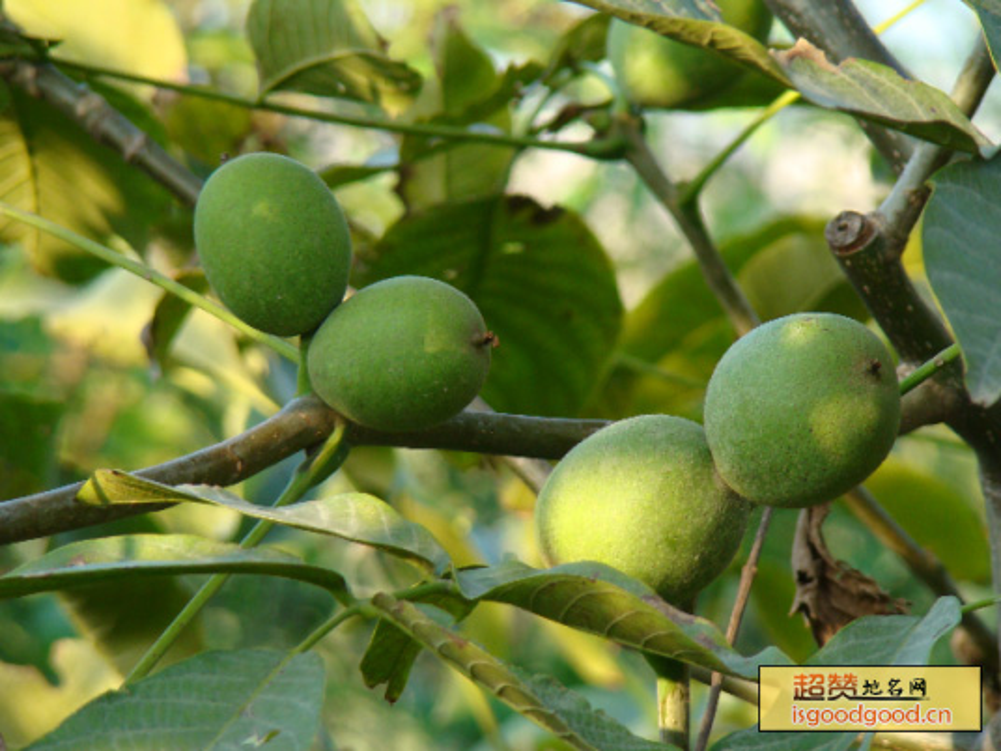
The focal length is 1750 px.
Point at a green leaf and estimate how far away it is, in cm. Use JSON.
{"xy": [301, 514], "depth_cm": 35.4}
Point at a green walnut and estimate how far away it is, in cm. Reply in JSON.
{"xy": [643, 507], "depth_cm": 37.7}
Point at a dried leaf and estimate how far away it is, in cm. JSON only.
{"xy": [831, 583], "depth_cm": 47.4}
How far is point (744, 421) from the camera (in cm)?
37.0
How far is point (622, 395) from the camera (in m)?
0.635
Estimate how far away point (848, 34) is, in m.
0.457
